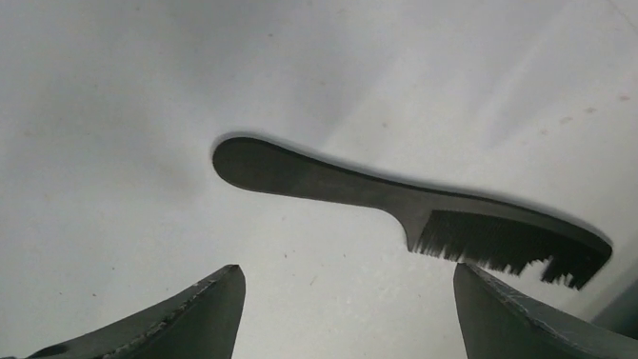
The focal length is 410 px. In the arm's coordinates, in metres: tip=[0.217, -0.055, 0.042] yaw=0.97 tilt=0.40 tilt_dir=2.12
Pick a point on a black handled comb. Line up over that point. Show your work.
Black handled comb: pixel (484, 232)
Going straight down, the gripper lands at: (333, 226)
Offset right in the picture ≈ 0.073 m
Offset up in the picture ≈ -0.011 m
Picture right, in the arm's axes = (cos(yaw), sin(yaw)) = (cos(0.97), sin(0.97)) = (0.565, 0.825)
Picture up, in the arm's axes = (-sin(yaw), cos(yaw)) = (-0.825, 0.565)
Move = offset right × picture right + offset up × picture up = 0.073 × (0.565, 0.825) + (-0.011) × (-0.825, 0.565) = (0.050, 0.054) m
New position = tip + move = (0.217, -0.055) + (0.050, 0.054) = (0.267, -0.001) m
Distance to move = √(0.050² + 0.054²) = 0.074 m
Lined up before the move (within 0.02 m)? 0.074 ≥ 0.02, so no
